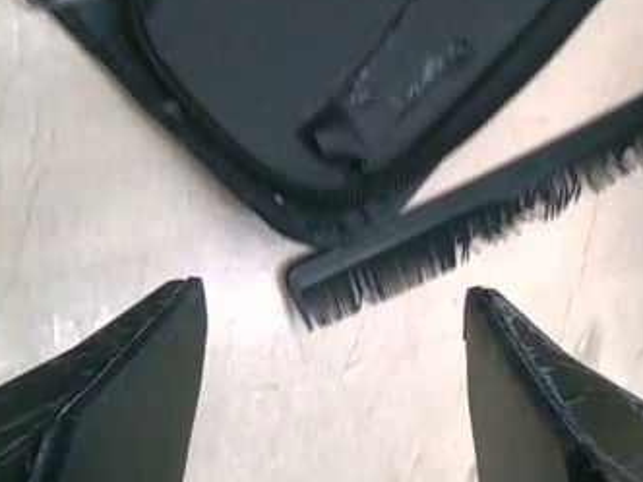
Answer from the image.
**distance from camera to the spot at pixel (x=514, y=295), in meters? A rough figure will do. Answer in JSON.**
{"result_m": 0.29}

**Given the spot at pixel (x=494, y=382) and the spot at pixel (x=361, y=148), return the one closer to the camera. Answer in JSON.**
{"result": "spot at pixel (x=494, y=382)"}

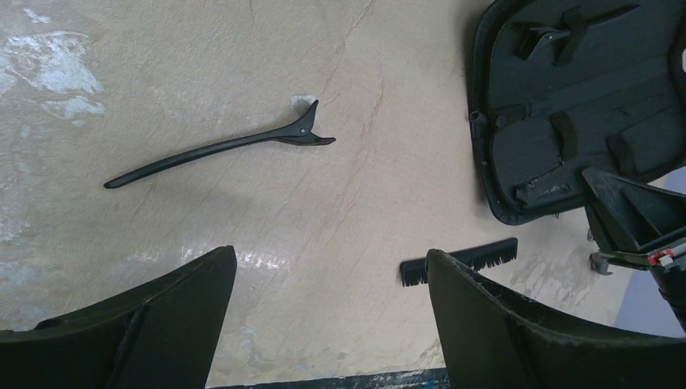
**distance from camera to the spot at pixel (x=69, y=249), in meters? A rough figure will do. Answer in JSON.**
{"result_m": 0.15}

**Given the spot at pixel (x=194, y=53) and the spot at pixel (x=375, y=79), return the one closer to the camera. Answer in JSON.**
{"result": "spot at pixel (x=194, y=53)"}

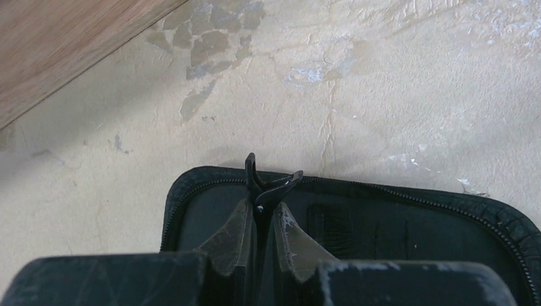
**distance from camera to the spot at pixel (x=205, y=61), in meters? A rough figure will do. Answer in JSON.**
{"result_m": 0.21}

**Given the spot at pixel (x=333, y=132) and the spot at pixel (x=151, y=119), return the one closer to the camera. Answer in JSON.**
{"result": "spot at pixel (x=333, y=132)"}

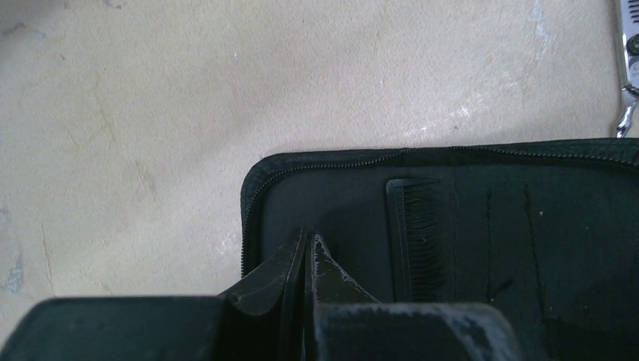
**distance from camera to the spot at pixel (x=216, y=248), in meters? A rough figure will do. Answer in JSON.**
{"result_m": 0.19}

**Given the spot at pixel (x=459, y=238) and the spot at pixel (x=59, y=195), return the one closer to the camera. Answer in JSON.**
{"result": "spot at pixel (x=459, y=238)"}

